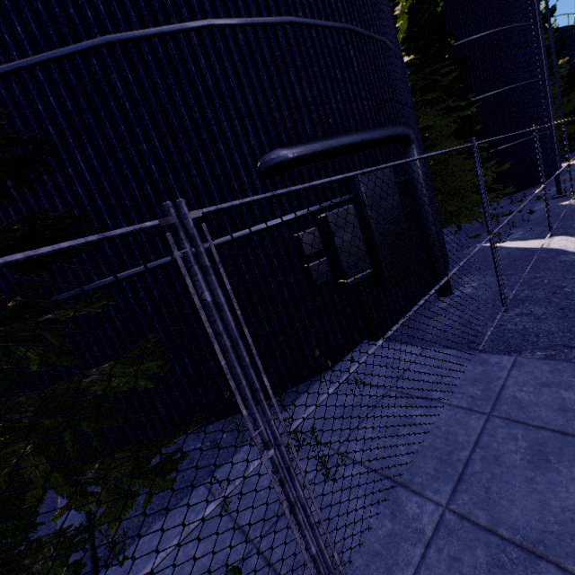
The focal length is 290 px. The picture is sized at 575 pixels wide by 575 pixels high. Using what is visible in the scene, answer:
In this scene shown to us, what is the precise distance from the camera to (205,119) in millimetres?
4473

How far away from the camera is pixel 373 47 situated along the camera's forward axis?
20.6 ft

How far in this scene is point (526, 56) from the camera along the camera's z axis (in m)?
17.1

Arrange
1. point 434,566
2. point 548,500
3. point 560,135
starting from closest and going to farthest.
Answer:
point 434,566, point 548,500, point 560,135

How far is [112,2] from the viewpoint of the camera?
3990 millimetres

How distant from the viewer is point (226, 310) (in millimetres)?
1762

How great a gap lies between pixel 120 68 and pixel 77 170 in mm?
1568

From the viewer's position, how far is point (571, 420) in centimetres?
282

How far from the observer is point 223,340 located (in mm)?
1739

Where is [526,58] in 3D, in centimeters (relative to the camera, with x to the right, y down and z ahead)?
(1422, -1358, 1708)

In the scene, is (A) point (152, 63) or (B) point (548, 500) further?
(A) point (152, 63)

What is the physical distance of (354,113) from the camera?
5.71 meters

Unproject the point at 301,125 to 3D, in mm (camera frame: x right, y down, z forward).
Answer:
(246, -2862, 5074)

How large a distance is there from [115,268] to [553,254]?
969 cm

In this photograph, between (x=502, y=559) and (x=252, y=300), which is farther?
(x=252, y=300)

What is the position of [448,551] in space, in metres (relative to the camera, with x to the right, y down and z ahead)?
(1.23, 2.00, 2.19)

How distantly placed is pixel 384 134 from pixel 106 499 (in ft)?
21.1

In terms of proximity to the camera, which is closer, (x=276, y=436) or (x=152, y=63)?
(x=276, y=436)

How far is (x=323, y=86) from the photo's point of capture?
208 inches

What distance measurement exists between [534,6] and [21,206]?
724 inches

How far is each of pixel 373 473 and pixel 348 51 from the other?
7.09 m

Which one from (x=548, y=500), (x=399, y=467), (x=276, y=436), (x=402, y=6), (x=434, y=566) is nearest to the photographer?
(x=276, y=436)

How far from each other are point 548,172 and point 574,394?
22.4m
